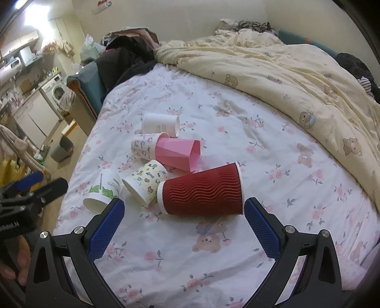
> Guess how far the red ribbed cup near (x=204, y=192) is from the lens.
approx. 19.9 cm
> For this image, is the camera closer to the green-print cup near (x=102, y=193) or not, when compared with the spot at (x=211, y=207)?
no
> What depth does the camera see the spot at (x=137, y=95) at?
approx. 53.5 cm
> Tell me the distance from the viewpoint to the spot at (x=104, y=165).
approx. 35.4 cm
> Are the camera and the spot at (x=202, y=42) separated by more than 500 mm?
yes
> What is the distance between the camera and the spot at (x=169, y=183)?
approx. 23.1 cm
